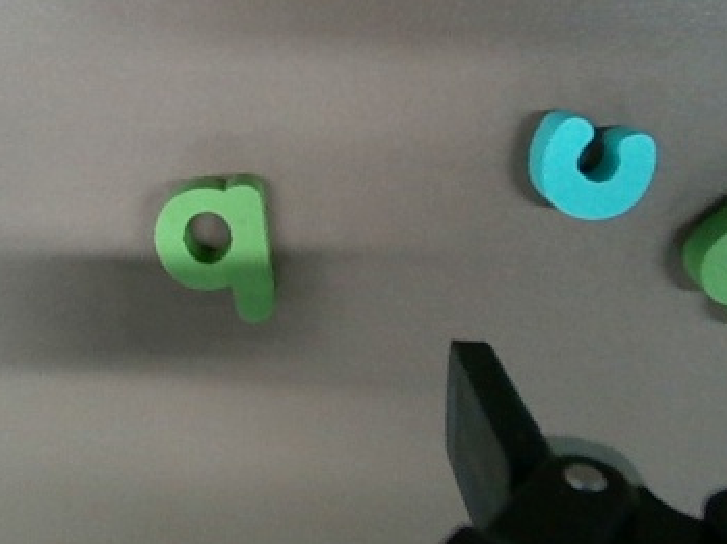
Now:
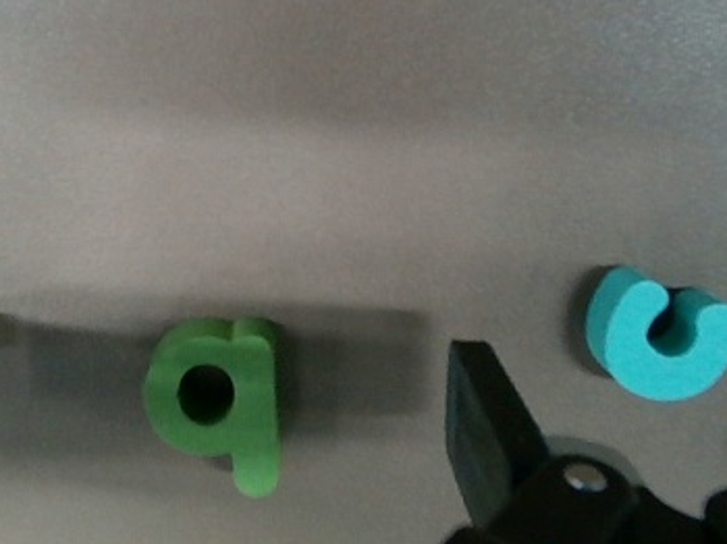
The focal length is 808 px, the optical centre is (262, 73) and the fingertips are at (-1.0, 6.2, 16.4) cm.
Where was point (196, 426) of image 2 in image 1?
[200, 264]
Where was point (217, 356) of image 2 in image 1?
[215, 204]
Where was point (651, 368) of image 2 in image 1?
[584, 193]
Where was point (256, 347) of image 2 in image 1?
[247, 196]
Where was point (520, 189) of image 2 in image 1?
[474, 66]
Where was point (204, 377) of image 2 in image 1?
[205, 222]
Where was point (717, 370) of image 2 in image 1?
[640, 189]
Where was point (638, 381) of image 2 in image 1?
[575, 205]
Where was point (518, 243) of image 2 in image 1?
[466, 97]
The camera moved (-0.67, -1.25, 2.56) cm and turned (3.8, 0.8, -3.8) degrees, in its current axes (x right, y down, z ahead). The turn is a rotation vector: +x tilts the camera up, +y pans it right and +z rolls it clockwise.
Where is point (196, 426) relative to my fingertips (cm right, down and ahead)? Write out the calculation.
Match in image 1: (200, 264)
Lens distortion: small
With the camera's turn undone = (200, 264) rotated by (-3.8, -0.8, 3.8) degrees = (173, 317)
Shift in y = 317 − 426 = -109 px
Pixels from centre = 317 − 73 = 244 px
Depth = (focal length × move down − pixels from centre × move ahead) / shift = (808 × (-1.25) − 244 × 2.56) / (-109) = (-1010 − 624.64) / (-109) = -1634.64 / (-109) = 15.0 cm
Right of the camera = (x − centre x) × depth / focal length = (196 − 262) × 15.0 / 808 = -1.2 cm
Down from the camera = (y − centre y) × depth / focal length = (426 − 73) × 15.0 / 808 = 6.6 cm
From the fingertips = (right, down, depth) − fingertips = (-1.2, 6.6, 15.0) − (-1.0, 6.2, 16.4) = (-0.2, 0.4, -1.4) cm
Is that point where the fingertips would close? yes
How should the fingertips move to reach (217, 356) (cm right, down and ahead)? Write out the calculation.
Match in image 1: (215, 204)
Lens distortion: small
With the camera's turn undone = (215, 204) rotated by (-3.8, -0.8, 3.8) degrees = (192, 256)
Shift in y = 256 − 356 = -100 px
Pixels from centre = 256 − 73 = 183 px
Depth = (focal length × move down − pixels from centre × move ahead) / shift = (808 × (-1.25) − 183 × 2.56) / (-100) = (-1010 − 468.48) / (-100) = -1478.48 / (-100) = 14.8 cm
Right of the camera = (x − centre x) × depth / focal length = (217 − 262) × 14.8 / 808 = -0.8 cm
Down from the camera = (y − centre y) × depth / focal length = (356 − 73) × 14.8 / 808 = 5.2 cm
From the fingertips = (right, down, depth) − fingertips = (-0.8, 5.2, 14.8) − (-1.0, 6.2, 16.4) = (0.2, -1.0, -1.6) cm
Is that point where the fingertips would close? maybe
